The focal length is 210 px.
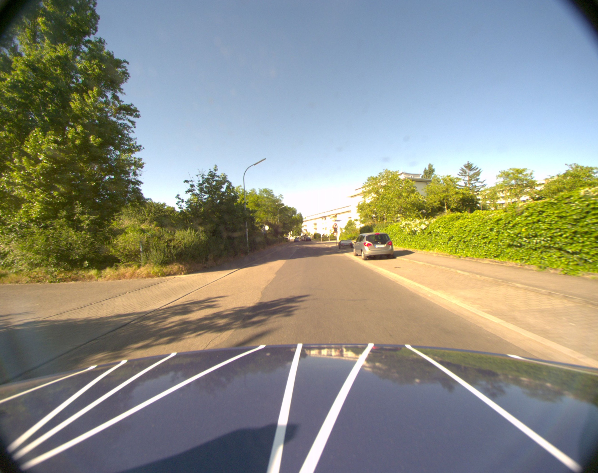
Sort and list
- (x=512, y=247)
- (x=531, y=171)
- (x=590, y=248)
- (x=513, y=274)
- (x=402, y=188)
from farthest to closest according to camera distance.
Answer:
(x=531, y=171)
(x=402, y=188)
(x=512, y=247)
(x=513, y=274)
(x=590, y=248)

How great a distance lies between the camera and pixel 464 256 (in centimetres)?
955

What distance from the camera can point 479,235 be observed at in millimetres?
8675

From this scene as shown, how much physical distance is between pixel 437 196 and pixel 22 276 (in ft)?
188

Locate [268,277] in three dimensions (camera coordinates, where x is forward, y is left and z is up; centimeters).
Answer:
(906, 138, -167)

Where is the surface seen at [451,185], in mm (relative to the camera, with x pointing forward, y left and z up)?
(44329, -31934, 11325)

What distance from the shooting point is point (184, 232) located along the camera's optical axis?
1281 centimetres

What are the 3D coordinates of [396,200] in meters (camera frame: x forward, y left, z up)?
(34.30, -15.72, 6.32)

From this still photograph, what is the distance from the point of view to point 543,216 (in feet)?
19.6

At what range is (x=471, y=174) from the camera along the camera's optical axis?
6128cm

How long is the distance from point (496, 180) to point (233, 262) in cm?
6232

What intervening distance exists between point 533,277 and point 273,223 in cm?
3778

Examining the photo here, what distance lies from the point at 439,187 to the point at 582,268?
47678mm

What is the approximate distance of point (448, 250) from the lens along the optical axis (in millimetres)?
10622

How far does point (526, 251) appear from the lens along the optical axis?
6.70 m

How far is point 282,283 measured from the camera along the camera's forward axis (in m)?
7.76

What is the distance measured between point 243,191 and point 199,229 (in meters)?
26.5

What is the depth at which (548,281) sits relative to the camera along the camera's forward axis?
538cm

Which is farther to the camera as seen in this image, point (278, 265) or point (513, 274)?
point (278, 265)

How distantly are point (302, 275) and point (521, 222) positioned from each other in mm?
7503

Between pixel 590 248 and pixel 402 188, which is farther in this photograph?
pixel 402 188

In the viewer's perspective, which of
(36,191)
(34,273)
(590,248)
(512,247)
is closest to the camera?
(590,248)

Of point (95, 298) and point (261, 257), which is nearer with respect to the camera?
point (95, 298)
